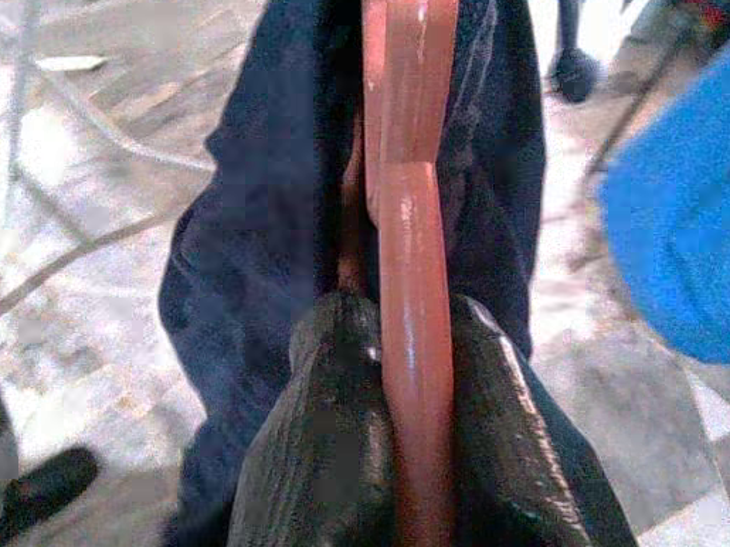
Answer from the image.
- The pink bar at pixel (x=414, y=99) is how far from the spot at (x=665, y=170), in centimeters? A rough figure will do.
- 96 cm.
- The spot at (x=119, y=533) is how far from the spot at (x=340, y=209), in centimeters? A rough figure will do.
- 78 cm.
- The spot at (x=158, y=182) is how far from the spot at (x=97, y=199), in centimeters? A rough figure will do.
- 12 cm.
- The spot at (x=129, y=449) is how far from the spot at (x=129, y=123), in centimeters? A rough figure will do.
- 71 cm.
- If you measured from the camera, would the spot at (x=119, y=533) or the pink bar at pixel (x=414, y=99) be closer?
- The pink bar at pixel (x=414, y=99).
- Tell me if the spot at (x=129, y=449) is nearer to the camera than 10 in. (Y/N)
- N.
